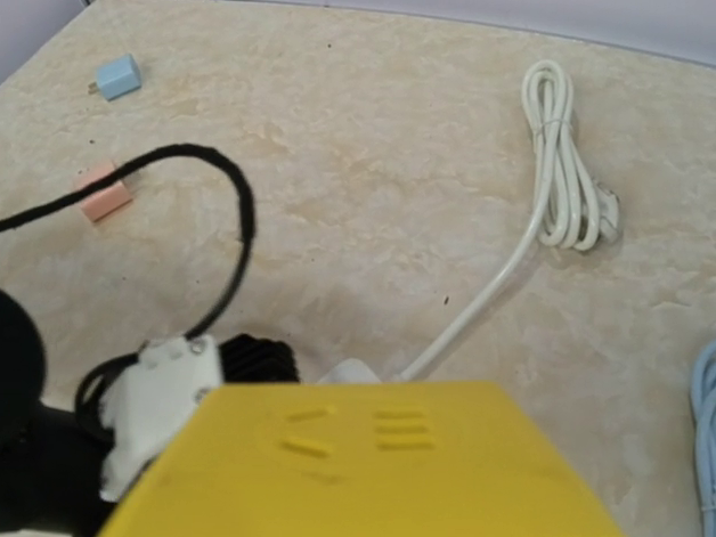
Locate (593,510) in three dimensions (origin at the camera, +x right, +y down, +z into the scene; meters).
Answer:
(0.027, 0.027, 0.060)

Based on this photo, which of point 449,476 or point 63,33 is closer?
point 449,476

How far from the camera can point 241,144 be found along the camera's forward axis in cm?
50.4

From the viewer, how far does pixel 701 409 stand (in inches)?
11.39

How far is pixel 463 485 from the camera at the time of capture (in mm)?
66

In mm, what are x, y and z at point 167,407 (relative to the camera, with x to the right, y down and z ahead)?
(-78, 57, 228)

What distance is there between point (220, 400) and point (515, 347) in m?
0.283

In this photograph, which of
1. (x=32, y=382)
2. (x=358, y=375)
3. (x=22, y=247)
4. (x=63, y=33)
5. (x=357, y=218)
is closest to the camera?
(x=32, y=382)

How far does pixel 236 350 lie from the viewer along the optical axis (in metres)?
0.228

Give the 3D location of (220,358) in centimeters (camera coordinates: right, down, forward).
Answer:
(-5.5, 3.6, 22.7)

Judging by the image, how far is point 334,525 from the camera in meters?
0.058

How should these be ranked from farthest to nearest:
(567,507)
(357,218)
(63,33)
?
1. (63,33)
2. (357,218)
3. (567,507)

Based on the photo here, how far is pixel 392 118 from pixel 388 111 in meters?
0.011

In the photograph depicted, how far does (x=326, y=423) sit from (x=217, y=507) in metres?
0.028

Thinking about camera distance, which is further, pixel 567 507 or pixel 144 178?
pixel 144 178

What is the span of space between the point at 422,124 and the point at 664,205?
203mm

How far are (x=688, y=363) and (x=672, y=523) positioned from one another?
0.098m

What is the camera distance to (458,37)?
0.543 m

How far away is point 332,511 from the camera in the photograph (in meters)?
0.061

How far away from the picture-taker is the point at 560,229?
375 millimetres

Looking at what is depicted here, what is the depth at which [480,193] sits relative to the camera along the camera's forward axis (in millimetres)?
426

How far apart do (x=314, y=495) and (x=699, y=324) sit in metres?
0.350

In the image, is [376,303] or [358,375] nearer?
[358,375]
